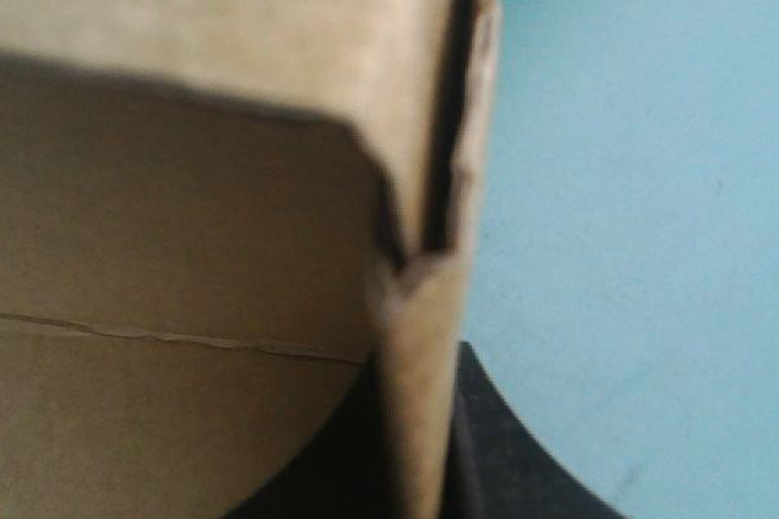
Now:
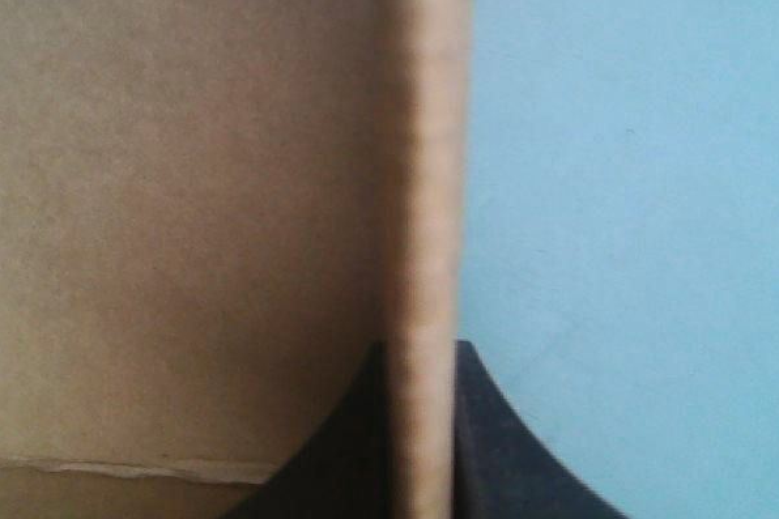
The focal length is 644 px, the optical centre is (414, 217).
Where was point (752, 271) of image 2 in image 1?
out of view
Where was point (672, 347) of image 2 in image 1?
[774, 413]
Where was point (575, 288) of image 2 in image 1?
[680, 334]
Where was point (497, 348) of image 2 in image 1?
[597, 379]
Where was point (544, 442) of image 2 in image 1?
[637, 489]
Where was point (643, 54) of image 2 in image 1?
[756, 133]
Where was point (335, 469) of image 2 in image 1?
on the gripper
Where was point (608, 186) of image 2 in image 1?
[718, 243]
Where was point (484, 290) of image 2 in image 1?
[590, 319]
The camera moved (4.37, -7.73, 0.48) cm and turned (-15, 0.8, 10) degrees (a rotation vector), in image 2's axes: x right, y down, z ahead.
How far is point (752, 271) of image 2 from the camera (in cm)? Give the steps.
Match in image 1: out of view, so can't triangulate
Estimated depth ≈ 29.6 cm
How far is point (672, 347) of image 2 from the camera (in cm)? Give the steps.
Match in image 1: (774, 413)
Lens distortion: small
Corrected for the turn = (774, 413) rotated by (15, -0.8, -10) degrees = (764, 177)
Disparity in y = 177 − 347 = -170 px
Pixels from centre = 177 − 217 = -40 px
Depth = (focal length × move down − pixels from centre × move ahead) / disparity = (644 × (-7.73) − (-40) × 0.48) / (-170) = (-4978.12 − (-19.2)) / (-170) = -4958.92 / (-170) = 29.2 cm
